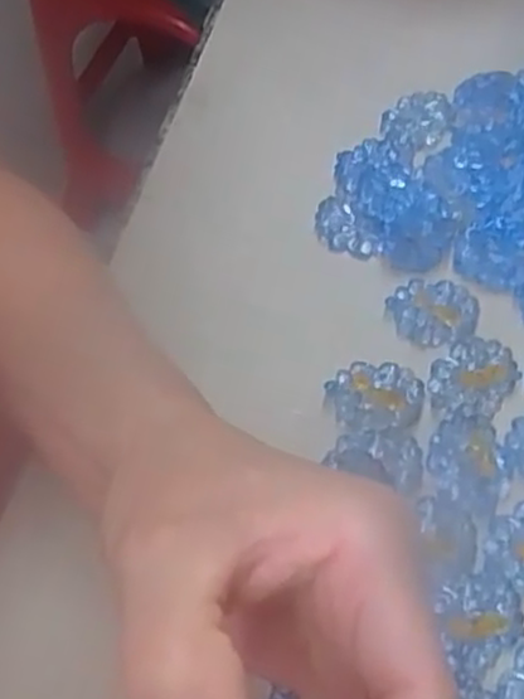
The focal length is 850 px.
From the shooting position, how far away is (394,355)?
1.171 feet

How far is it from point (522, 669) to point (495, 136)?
233mm

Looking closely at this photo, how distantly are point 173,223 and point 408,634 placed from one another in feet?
0.866

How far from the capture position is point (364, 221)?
382 mm

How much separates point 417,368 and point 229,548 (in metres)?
0.180

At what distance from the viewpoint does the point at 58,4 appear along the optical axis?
94.6 centimetres

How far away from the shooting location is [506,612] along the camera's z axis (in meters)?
0.302

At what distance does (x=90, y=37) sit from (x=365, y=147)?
0.702 meters

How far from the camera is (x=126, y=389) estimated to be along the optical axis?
0.838 ft

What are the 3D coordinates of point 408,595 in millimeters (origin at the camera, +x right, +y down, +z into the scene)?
(31, 51, 181)

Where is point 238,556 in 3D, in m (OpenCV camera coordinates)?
(-0.004, 0.043, 0.189)

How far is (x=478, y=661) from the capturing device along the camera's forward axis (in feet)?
0.995

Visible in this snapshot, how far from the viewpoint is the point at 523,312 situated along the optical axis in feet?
1.180

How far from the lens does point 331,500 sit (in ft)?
0.649

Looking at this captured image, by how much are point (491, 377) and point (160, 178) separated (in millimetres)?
185

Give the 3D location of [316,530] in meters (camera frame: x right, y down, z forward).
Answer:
(0.013, 0.039, 0.193)

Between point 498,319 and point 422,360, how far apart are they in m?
0.039

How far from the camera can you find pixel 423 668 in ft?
0.565
